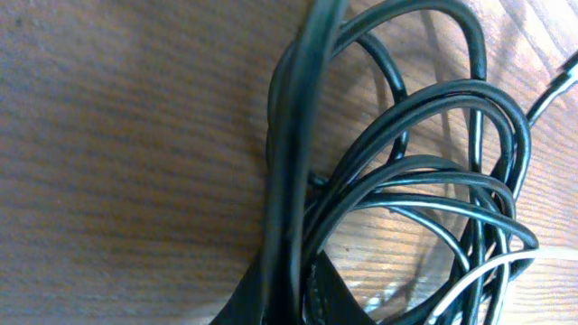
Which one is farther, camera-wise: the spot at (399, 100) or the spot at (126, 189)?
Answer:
the spot at (399, 100)
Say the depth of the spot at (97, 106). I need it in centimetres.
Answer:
7.0 cm
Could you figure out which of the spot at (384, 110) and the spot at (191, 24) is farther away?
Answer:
the spot at (384, 110)
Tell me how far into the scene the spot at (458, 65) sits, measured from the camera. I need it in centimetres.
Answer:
13.0 cm
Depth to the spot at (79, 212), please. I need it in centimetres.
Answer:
7.1 cm
